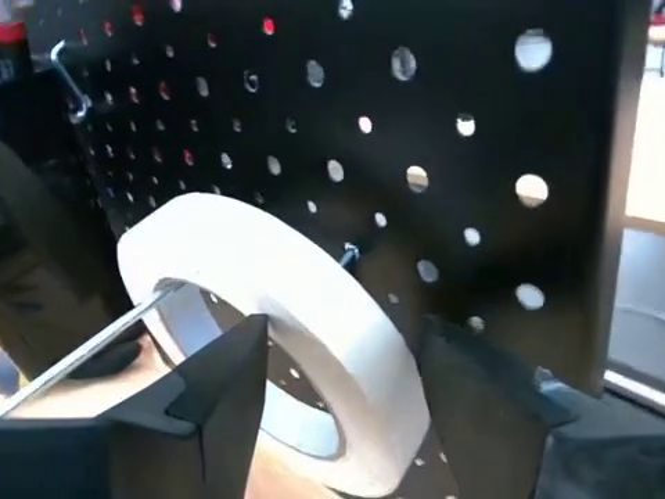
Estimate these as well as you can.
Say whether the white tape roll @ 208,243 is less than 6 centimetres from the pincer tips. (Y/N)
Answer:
Y
